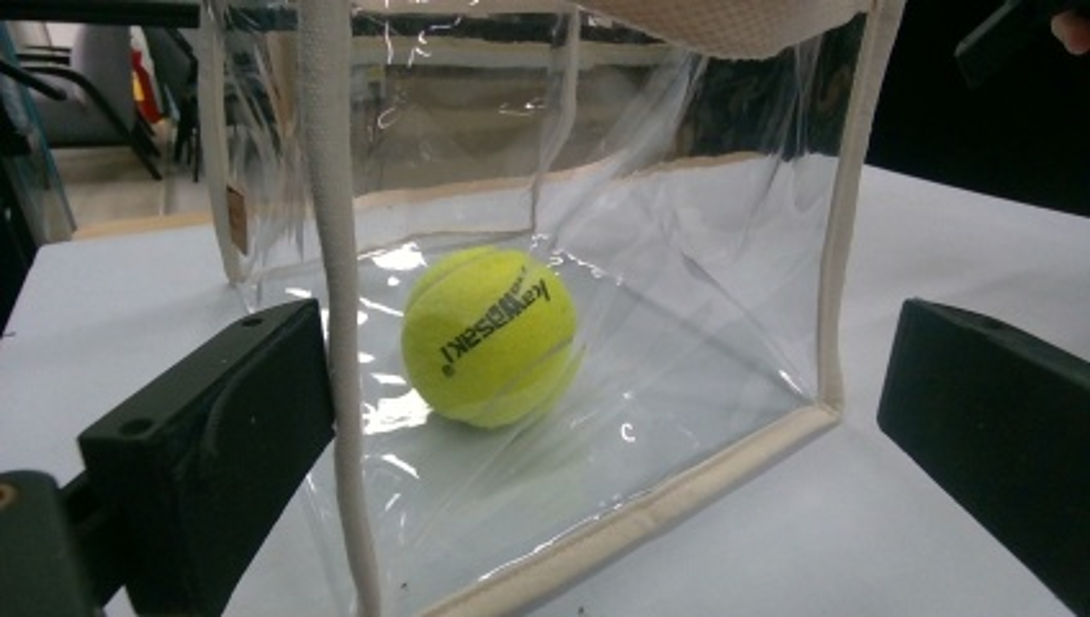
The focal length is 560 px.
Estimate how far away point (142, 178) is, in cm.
238.7
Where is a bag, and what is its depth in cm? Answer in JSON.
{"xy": [721, 258], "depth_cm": 39.6}
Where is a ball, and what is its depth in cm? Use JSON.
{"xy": [492, 338], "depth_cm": 18.7}
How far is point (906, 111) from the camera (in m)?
0.810
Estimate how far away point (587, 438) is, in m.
0.222
